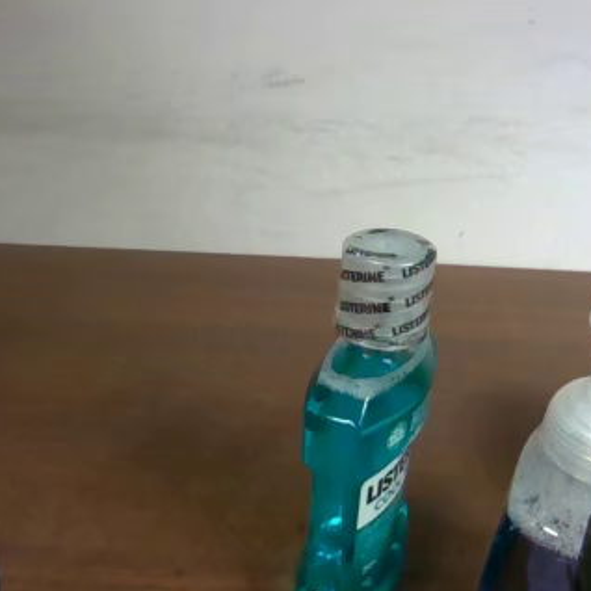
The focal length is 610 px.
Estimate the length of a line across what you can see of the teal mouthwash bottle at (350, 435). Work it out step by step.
Actual size ≈ 3.9 cm
Opposite edges: (305, 429), (410, 445)
Apparent size = √((410 − 305)² + (445 − 429)²) = 106 px
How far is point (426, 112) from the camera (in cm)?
55.1
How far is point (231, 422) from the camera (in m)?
0.389
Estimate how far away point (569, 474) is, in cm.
19.3
